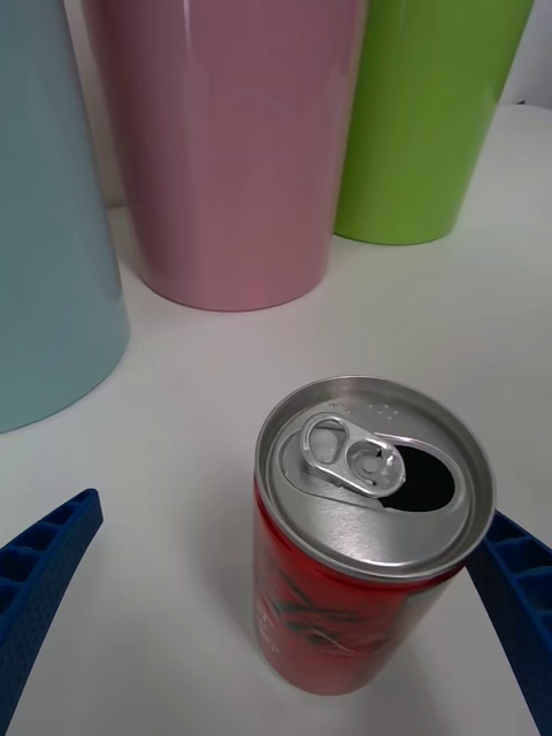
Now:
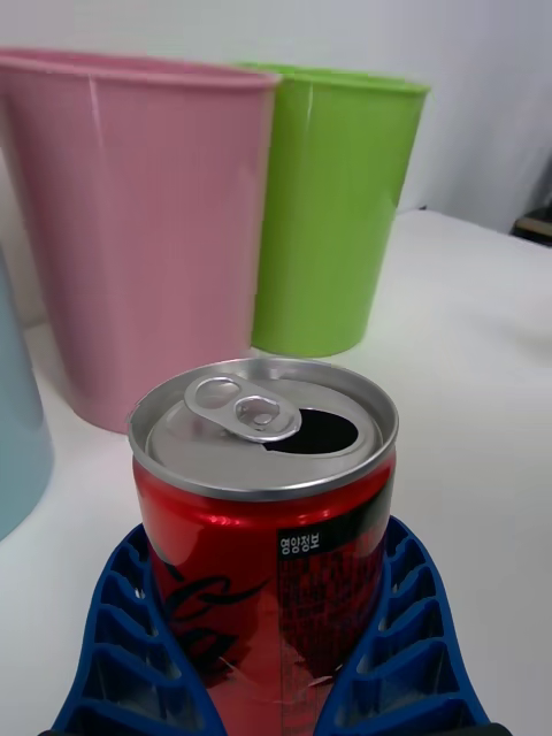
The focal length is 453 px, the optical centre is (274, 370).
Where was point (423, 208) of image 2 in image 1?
[522, 103]
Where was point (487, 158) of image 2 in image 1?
out of view
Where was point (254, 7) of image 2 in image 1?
out of view
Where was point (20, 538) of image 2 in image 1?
[98, 396]
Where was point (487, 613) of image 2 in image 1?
out of view
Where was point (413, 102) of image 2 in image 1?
out of view
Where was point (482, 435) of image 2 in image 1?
out of view
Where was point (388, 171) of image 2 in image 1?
[511, 2]
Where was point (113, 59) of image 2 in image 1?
out of view
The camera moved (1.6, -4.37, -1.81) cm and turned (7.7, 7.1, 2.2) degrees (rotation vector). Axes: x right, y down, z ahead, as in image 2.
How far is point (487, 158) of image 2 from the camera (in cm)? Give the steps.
Match in image 1: out of view, so can't triangulate
Depth ≈ 99.1 cm
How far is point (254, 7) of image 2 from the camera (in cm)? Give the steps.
Match in image 1: out of view, so can't triangulate
Depth ≈ 43.4 cm
